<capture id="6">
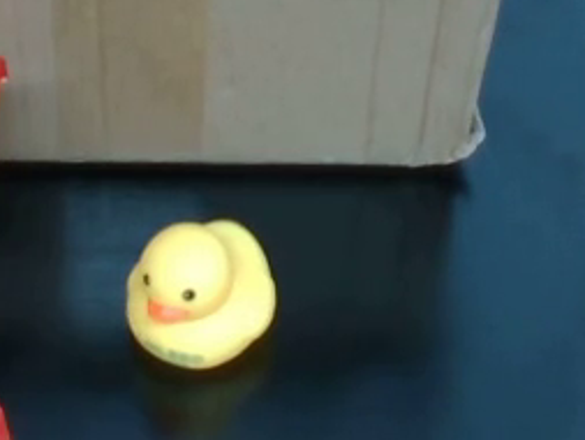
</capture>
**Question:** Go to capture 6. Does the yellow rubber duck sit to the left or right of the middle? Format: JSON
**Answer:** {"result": "left"}

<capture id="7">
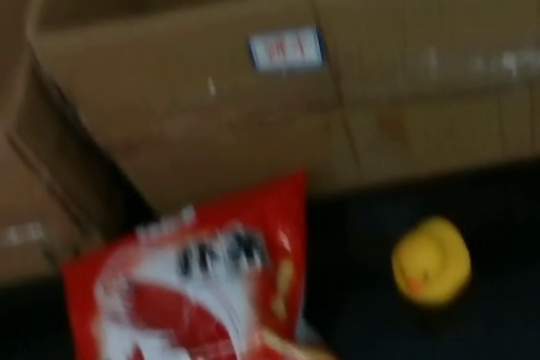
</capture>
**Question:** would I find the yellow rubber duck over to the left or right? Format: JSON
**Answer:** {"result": "right"}

